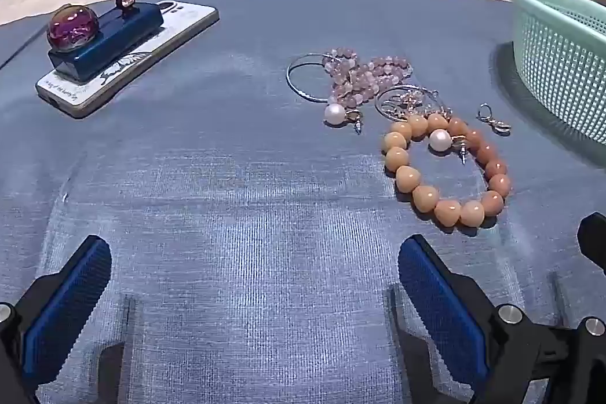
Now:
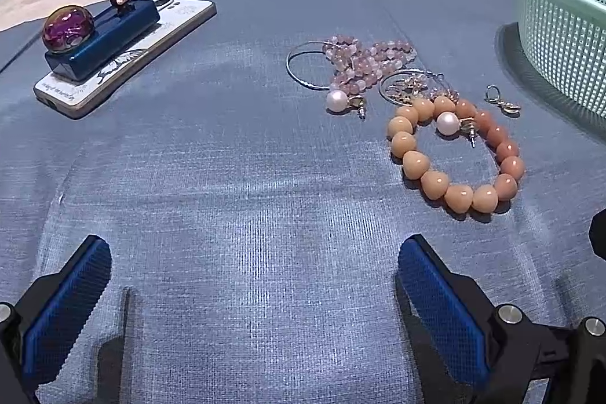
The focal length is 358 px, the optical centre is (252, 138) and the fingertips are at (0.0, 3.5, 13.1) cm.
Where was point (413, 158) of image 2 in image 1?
[405, 173]
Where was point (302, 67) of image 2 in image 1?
[302, 79]
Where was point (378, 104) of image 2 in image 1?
[374, 119]
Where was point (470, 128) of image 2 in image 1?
[461, 146]
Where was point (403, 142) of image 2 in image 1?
[397, 157]
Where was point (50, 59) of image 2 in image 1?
[53, 58]
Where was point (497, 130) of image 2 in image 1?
[487, 148]
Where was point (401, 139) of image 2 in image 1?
[395, 154]
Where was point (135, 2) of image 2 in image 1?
[140, 5]
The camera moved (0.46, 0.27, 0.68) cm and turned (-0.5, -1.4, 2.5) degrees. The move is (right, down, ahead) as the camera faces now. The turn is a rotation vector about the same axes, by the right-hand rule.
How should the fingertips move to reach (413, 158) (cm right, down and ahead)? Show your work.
In image 1: (405, 173)
Lens distortion: small
Corrected for the turn = (405, 173) rotated by (0.5, 1.4, -2.5) degrees = (417, 163)
Parallax in y = 163 - 158 = 5 px, too small to triangulate
Estimated depth: about 13.9 cm
Right of the camera: about 6.7 cm
Down from the camera: about 0.9 cm
Offset = (right, down, depth) - fingertips = (6.7, 0.9, 13.9) - (0.0, 3.5, 13.1) = (6.7, -2.6, 0.8) cm
Between the fingers? no
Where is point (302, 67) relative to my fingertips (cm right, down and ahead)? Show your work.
In image 1: (302, 79)
Lens distortion: small
Corrected for the turn = (302, 79) rotated by (0.5, 1.4, -2.5) degrees = (308, 73)
Parallax in x = 308 - 302 = 6 px, too small to triangulate
Estimated depth: about 22.5 cm
Right of the camera = (x - centre x) * depth / focal length = (302 - 252) * 22.5 / 358 = 3.1 cm
Down from the camera = (y - centre y) * depth / focal length = (67 - 138) * 22.5 / 358 = -4.5 cm
Offset = (right, down, depth) - fingertips = (3.1, -4.5, 22.5) - (0.0, 3.5, 13.1) = (3.1, -8.0, 9.4) cm
Between the fingers? no
